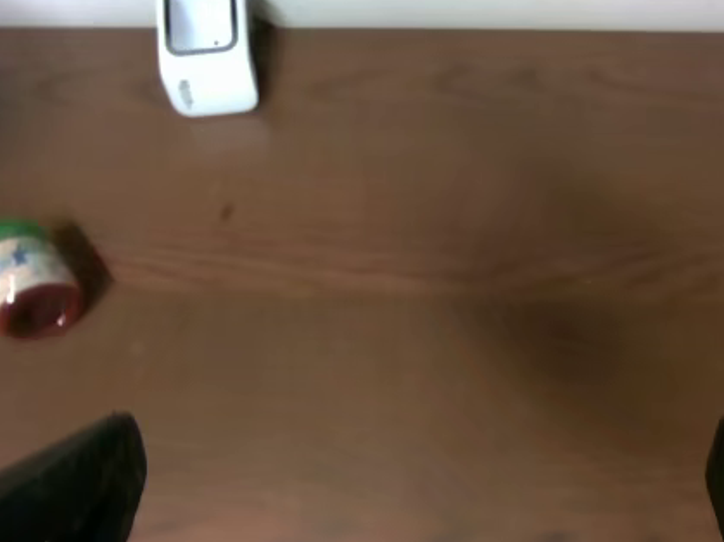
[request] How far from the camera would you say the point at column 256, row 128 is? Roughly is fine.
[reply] Looks like 58 cm.
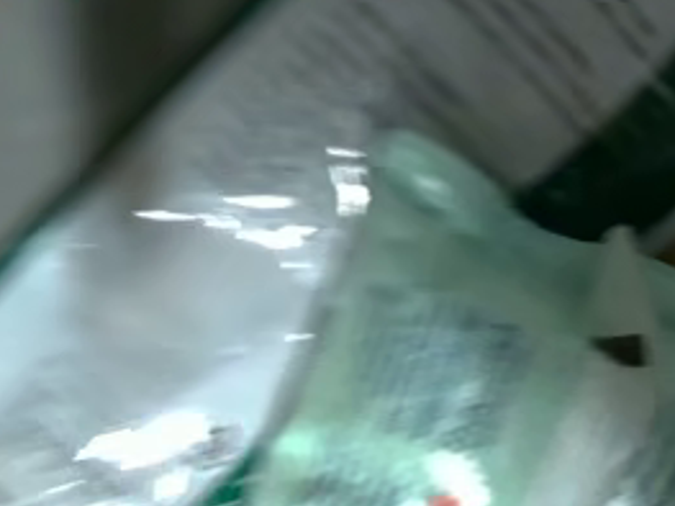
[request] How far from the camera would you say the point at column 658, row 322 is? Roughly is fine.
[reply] Looks like 14 cm.
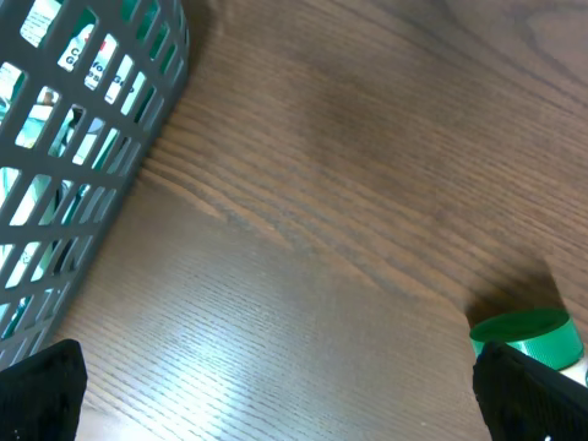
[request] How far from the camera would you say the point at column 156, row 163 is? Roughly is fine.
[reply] Looks like 33 cm.
